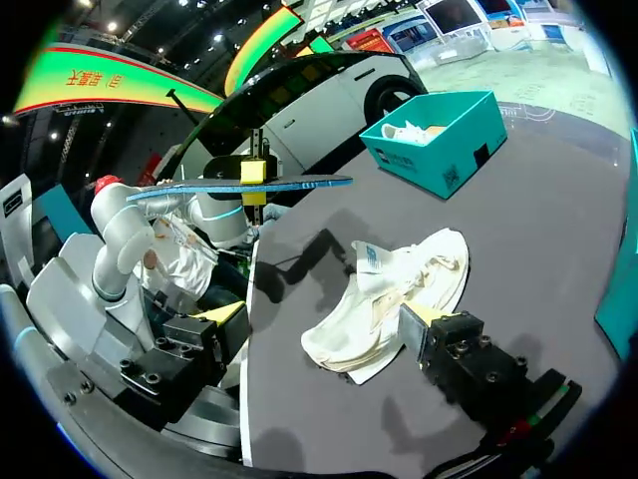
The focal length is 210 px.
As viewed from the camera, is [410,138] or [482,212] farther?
[410,138]

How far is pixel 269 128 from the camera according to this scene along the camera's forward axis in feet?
7.547

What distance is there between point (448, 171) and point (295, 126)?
2357 mm

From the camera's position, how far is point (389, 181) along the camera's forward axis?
62.0cm

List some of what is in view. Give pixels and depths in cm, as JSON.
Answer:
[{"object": "shoe", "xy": [400, 285], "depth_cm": 23.9}]

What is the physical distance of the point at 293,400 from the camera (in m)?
0.297

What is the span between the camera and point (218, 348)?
0.070 metres

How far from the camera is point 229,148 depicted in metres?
2.389

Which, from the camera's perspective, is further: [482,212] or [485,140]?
[485,140]

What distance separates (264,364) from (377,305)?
0.354 meters

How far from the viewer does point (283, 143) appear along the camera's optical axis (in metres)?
2.410

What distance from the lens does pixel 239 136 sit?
7.718 ft

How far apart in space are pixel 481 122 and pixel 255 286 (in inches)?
33.26

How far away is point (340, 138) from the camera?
2.526 meters

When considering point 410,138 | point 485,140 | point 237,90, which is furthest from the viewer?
point 237,90

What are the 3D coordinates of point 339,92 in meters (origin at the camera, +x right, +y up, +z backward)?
(0.200, 1.724, -2.255)

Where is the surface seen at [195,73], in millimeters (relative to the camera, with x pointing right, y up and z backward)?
(-3158, 3869, -3429)

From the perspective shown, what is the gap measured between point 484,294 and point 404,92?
307.4 cm
